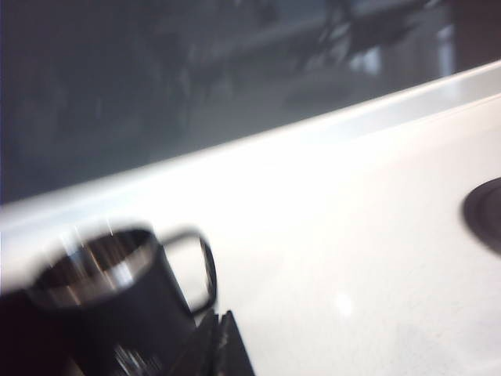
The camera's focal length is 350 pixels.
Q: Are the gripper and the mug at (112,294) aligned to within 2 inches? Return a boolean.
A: false
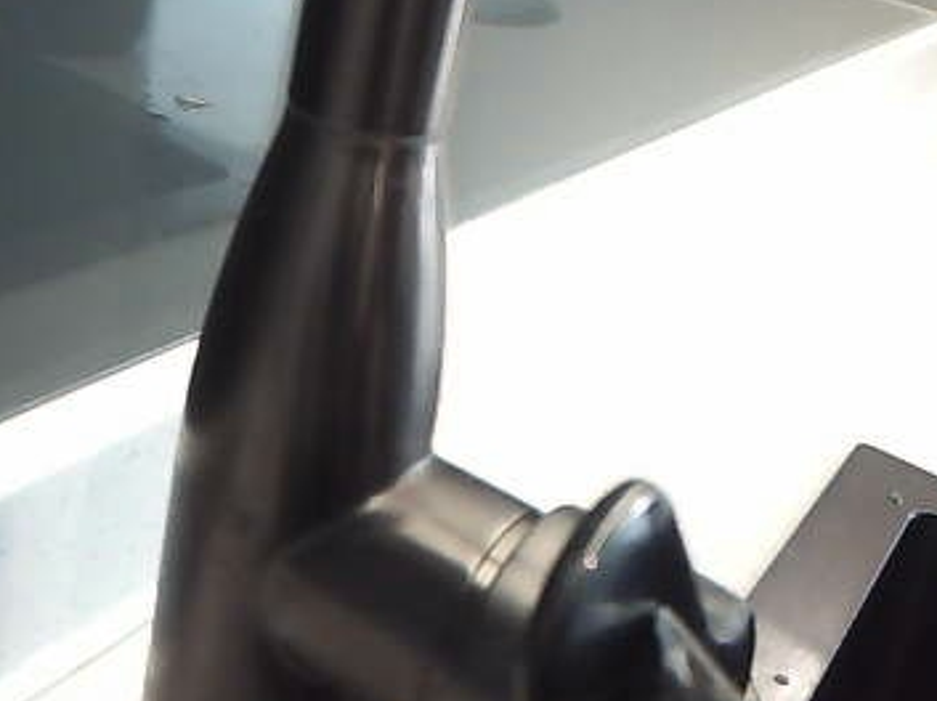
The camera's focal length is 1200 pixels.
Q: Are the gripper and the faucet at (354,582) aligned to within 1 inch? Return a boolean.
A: false
